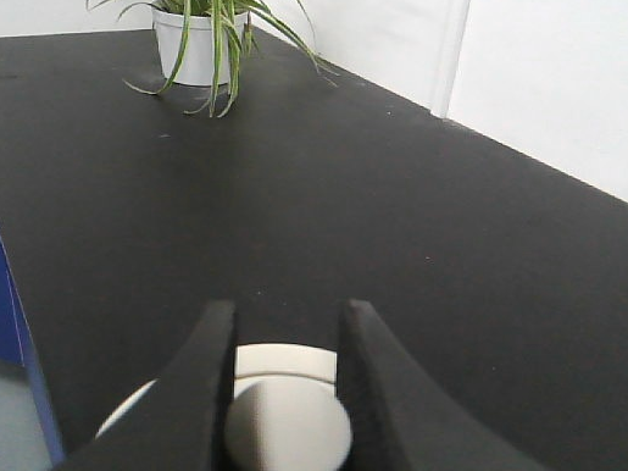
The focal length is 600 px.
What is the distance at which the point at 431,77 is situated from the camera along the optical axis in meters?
1.075

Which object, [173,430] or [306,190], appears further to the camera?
[306,190]

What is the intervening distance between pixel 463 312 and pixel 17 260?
17.23 inches

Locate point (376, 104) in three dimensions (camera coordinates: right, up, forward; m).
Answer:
(0.114, 0.240, 1.091)

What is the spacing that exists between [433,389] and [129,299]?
0.498 m

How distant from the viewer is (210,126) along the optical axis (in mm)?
929

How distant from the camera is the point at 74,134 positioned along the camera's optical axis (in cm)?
85.8

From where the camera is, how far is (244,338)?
0.522 m

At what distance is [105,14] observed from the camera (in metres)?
1.344

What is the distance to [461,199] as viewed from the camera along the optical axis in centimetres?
79.2

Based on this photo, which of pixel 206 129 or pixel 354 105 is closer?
pixel 206 129

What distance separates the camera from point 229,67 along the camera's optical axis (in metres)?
1.041

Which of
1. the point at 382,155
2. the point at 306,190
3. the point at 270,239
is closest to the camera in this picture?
the point at 270,239

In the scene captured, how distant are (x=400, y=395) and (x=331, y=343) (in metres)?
0.446

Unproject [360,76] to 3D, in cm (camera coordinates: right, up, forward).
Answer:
(9.7, 33.3, 124.0)

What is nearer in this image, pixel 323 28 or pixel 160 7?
pixel 160 7

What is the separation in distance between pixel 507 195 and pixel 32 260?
58.8cm

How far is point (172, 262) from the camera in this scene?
0.607 metres

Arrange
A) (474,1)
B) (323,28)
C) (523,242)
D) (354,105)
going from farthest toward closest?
(323,28) > (354,105) > (474,1) > (523,242)

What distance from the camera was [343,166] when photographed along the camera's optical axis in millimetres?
848

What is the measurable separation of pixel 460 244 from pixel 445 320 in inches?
5.74

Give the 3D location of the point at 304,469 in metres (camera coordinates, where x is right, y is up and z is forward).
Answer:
(-0.002, -0.037, 0.097)

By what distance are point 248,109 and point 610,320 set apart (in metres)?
0.644
